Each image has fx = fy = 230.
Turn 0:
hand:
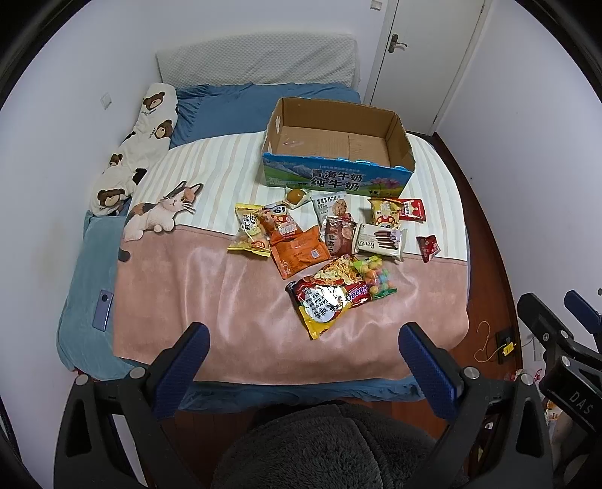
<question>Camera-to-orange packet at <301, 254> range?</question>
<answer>10.4 in</answer>
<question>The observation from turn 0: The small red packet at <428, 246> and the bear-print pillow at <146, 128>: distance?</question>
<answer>57.2 in</answer>
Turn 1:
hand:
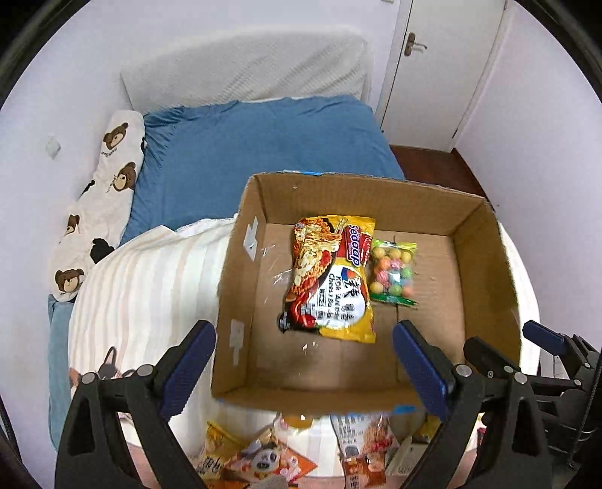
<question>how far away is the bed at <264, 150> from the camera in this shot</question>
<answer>35.1 in</answer>
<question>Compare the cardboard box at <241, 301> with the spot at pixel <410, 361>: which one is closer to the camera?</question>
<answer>The spot at pixel <410, 361></answer>
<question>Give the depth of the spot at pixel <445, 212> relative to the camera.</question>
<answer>11.2 in</answer>
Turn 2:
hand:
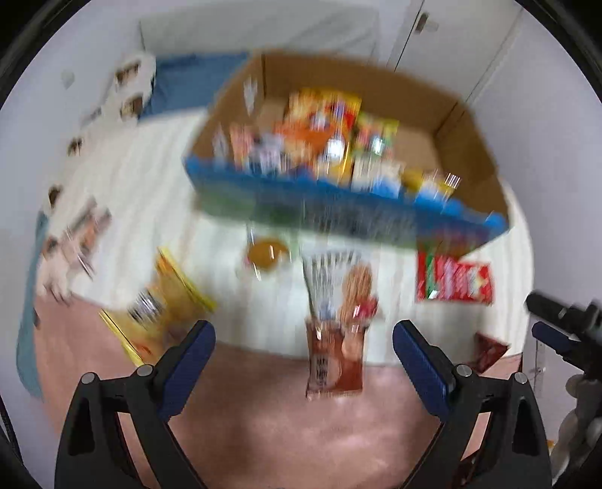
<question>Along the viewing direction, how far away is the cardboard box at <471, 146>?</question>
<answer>9.3 in</answer>
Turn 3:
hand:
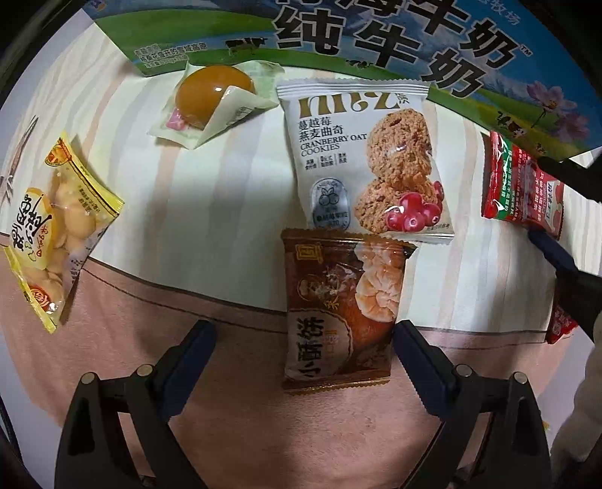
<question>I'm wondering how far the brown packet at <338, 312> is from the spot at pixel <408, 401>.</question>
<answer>3.2 in</answer>
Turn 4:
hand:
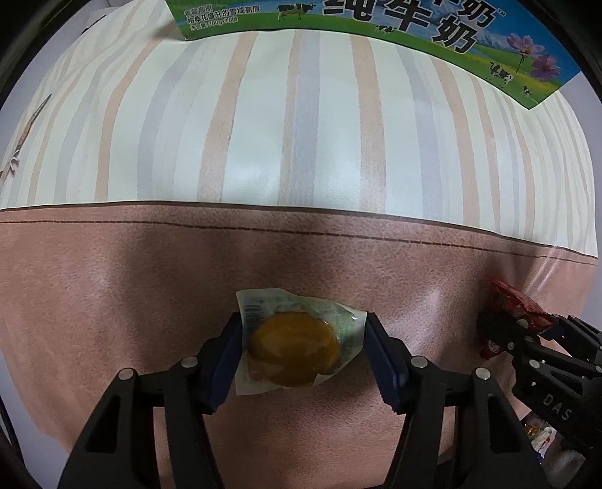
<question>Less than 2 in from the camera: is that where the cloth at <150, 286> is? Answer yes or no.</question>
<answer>No</answer>
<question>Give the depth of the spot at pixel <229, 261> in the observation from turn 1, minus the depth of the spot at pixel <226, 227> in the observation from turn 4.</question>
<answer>4.3 in</answer>
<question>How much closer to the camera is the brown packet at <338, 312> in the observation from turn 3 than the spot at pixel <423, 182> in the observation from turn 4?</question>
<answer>1.1 in</answer>
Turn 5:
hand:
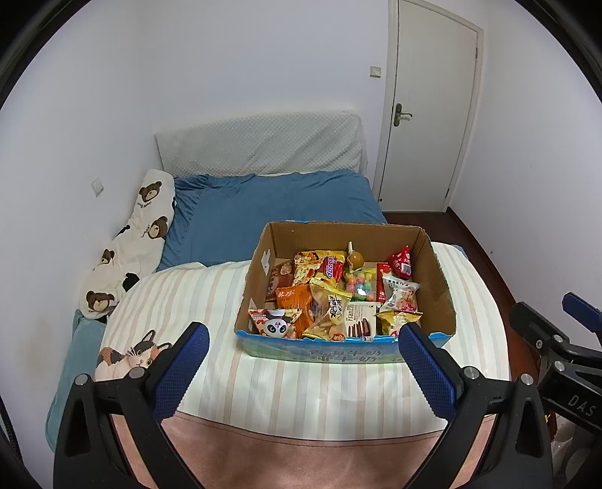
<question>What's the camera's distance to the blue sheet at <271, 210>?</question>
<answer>47.9 in</answer>
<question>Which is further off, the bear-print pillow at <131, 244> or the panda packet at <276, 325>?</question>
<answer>The bear-print pillow</answer>
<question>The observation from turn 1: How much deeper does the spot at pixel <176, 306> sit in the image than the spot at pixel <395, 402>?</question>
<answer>4.0 in</answer>
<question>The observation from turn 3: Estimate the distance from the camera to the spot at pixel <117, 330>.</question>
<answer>3.9 in</answer>
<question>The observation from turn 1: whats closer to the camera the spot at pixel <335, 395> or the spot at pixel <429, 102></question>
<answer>The spot at pixel <335, 395></answer>
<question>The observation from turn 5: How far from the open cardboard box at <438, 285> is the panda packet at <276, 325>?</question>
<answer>11.1 in</answer>
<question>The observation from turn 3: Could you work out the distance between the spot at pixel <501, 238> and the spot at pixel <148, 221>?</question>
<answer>7.8 in</answer>
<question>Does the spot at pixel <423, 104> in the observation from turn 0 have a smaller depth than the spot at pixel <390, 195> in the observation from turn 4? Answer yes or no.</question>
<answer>No</answer>
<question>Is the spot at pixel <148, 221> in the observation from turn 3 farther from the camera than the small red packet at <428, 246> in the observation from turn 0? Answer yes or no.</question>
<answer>No</answer>
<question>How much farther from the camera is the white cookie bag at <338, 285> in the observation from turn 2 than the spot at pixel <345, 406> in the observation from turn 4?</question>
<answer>4.9 in</answer>
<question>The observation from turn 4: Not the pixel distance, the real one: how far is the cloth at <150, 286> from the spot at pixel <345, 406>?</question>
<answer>5.3 in</answer>
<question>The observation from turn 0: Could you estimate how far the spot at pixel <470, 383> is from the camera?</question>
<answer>1.7 in</answer>
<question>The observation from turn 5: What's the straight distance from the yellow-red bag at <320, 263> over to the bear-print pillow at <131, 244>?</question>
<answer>38.8 in</answer>
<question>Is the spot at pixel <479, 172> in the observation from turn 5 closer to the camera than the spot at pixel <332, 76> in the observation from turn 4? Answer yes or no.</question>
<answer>No</answer>
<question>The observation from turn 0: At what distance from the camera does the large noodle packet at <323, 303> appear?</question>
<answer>9.7 in</answer>
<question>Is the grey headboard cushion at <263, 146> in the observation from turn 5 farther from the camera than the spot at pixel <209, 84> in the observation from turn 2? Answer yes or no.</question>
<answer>Yes</answer>
